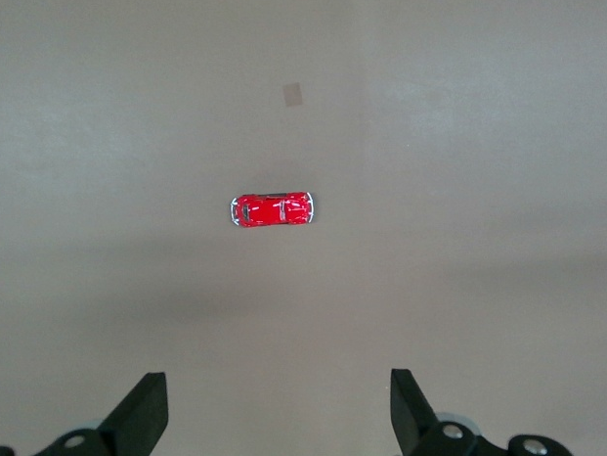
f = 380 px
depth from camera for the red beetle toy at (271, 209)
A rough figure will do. 53 cm
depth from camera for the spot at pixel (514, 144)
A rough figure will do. 54 cm
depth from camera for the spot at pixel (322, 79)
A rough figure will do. 52 cm
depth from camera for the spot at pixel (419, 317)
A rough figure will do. 58 cm
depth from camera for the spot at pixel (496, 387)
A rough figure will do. 60 cm
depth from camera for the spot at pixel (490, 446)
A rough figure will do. 10 cm
